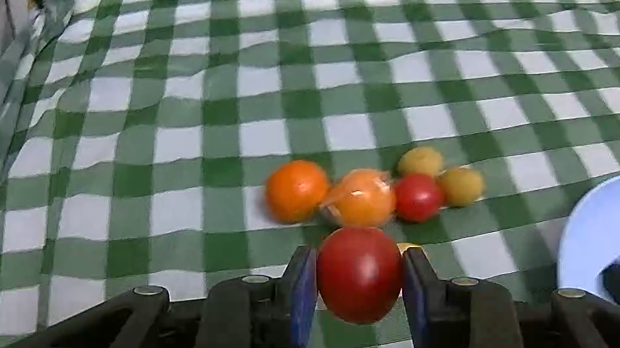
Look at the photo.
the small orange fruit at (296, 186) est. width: 3.9 cm.
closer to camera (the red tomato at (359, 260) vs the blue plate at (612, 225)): The red tomato.
